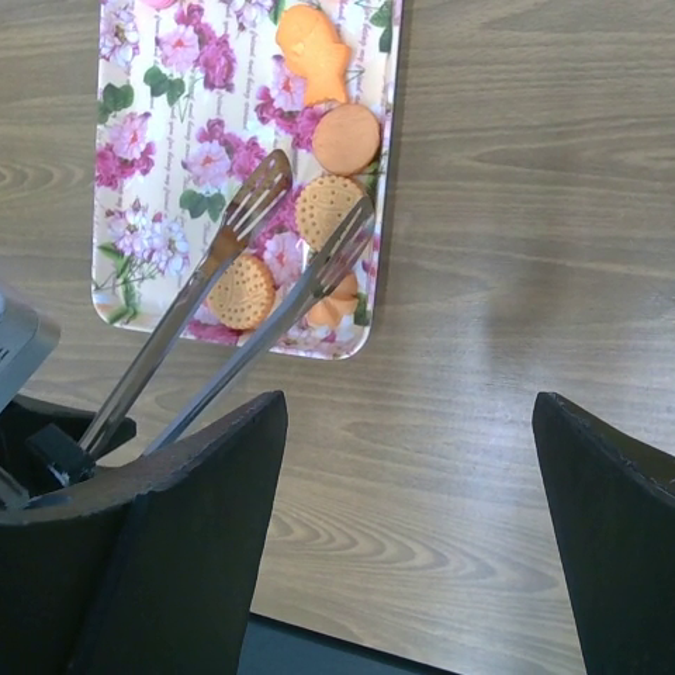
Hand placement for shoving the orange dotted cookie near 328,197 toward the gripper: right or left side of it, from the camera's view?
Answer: Left.
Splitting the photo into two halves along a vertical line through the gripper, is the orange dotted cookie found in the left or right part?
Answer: Left.
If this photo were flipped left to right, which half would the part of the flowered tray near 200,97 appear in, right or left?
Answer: Right.
